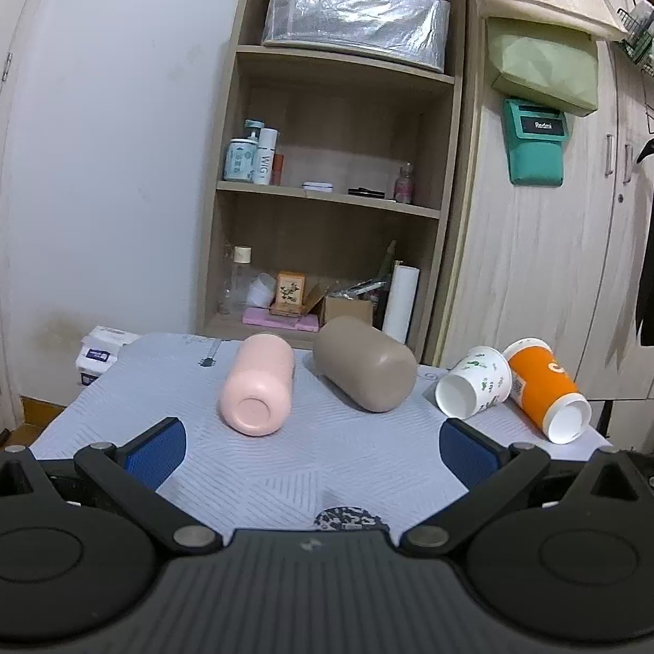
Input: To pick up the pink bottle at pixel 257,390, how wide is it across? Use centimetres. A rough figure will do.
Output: 5 centimetres.
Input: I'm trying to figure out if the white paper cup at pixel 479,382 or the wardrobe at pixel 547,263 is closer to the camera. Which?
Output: The white paper cup.
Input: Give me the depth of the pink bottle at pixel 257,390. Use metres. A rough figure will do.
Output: 0.32 metres.
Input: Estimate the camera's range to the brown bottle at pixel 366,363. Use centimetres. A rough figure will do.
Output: 38 centimetres.
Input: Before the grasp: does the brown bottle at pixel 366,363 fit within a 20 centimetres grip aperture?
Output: Yes.
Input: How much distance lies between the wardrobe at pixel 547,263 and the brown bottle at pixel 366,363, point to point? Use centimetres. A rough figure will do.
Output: 60 centimetres.
